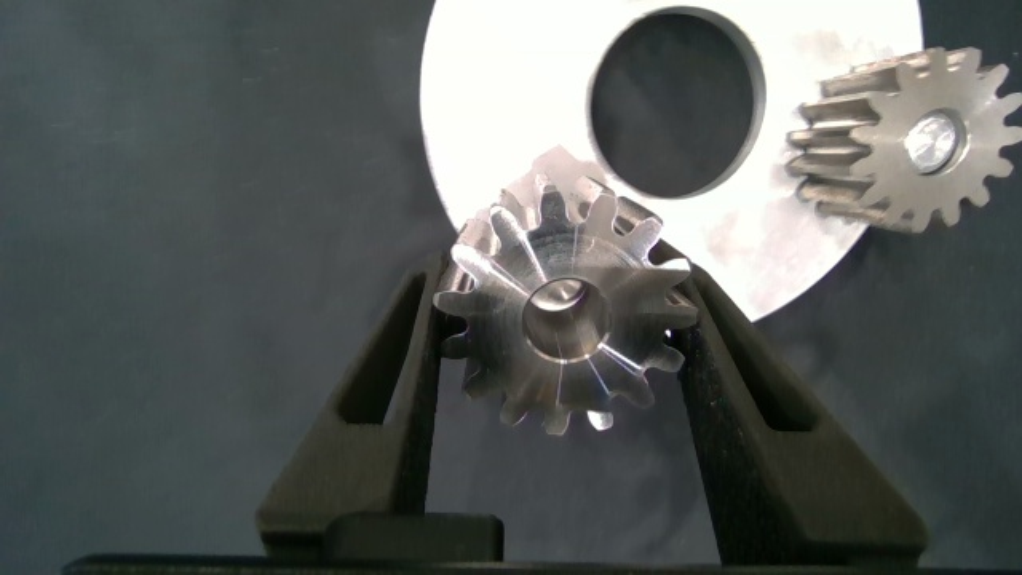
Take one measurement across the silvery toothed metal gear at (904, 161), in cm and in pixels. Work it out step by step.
True size: about 4.0 cm
Endpoints: (904, 56), (904, 230)
Size in the image = 230 - 56 = 174 px
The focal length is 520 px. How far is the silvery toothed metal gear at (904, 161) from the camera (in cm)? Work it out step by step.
Depth = focal length * true size / size in the image = 520 * 4.0 / 174 = 12.0 cm
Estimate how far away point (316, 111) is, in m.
0.143
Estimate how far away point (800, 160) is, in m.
0.143
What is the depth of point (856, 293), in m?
0.166
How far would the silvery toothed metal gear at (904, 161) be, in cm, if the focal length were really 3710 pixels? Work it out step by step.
Depth = focal length * true size / size in the image = 3710 * 4.0 / 174 = 85.3 cm
